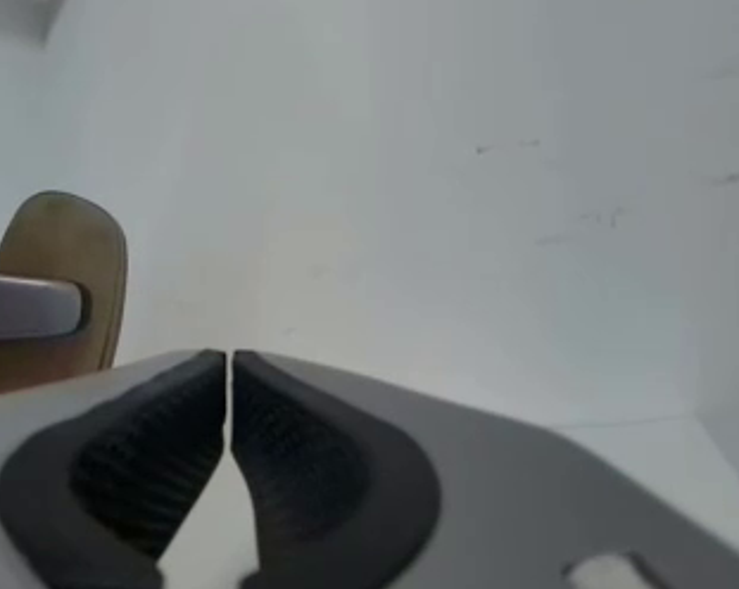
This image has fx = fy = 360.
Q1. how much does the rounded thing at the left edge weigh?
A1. Can't tell its weight from a photo.

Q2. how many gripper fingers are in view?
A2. two

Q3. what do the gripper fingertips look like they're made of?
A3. black rubber or soft plastic

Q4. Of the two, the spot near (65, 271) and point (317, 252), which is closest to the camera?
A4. the spot near (65, 271)

